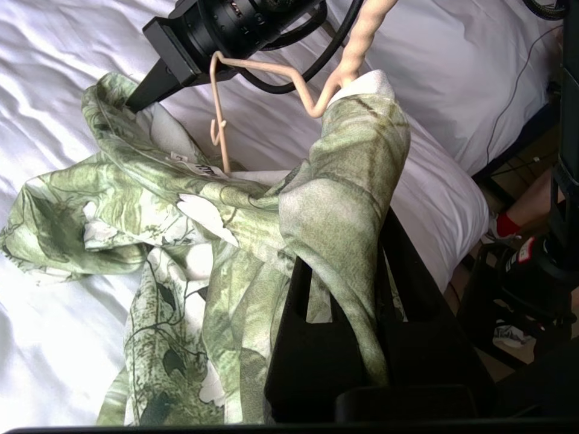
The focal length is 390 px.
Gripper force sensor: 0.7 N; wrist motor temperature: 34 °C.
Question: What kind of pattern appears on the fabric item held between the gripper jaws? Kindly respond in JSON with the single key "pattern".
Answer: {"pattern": "leaf and plant print"}

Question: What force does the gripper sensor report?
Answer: 0.7 N

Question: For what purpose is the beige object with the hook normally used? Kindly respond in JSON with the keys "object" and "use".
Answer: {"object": "hanger", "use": "hanging clothes"}

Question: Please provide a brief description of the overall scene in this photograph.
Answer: A green and white patterned garment lies partly bunched up on a white sheet, with a beige hanger at its upper part. Black gripper jaws reach in from the bottom edge, and another black robotic arm is positioned at the top. Part of a person is visible at the right side.

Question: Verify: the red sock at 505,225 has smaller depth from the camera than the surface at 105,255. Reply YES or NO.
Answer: NO

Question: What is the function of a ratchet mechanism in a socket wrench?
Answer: It allows the wrench to turn a fastener in one direction while moving freely in the other.

